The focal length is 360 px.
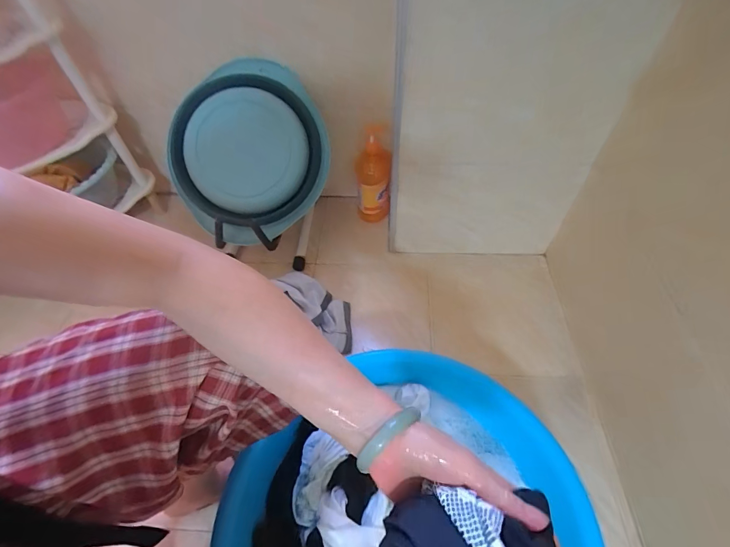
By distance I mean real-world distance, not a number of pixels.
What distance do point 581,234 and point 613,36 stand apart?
42.8 centimetres

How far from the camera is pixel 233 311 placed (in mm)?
277

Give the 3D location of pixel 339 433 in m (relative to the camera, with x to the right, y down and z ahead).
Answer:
(-0.021, 0.129, 0.288)

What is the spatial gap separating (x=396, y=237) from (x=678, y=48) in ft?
2.02

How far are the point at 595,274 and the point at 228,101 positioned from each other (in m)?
0.97

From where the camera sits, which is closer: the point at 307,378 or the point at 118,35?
the point at 307,378

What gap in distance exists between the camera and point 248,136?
80.9 centimetres

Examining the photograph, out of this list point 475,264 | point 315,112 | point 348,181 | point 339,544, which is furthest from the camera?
point 348,181

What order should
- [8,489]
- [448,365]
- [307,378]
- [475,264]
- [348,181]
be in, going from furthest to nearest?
[348,181]
[475,264]
[448,365]
[8,489]
[307,378]

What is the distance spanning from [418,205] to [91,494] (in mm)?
726

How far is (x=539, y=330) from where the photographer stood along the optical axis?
0.85m

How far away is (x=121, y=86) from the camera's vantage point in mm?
943

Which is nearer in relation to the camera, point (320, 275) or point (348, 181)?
point (320, 275)

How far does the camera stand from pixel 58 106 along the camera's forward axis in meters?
0.81

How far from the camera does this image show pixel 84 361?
0.33 metres

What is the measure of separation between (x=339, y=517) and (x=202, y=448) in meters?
0.23

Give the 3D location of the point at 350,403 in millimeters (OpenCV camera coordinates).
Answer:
(-12, 104, 287)

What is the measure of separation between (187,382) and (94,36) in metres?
0.99

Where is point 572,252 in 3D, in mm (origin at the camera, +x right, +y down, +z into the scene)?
(534, -55, 915)

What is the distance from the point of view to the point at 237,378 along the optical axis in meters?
0.34

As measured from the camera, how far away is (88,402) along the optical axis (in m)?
0.32

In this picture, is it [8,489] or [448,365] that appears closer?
[8,489]

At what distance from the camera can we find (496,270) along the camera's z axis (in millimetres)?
939
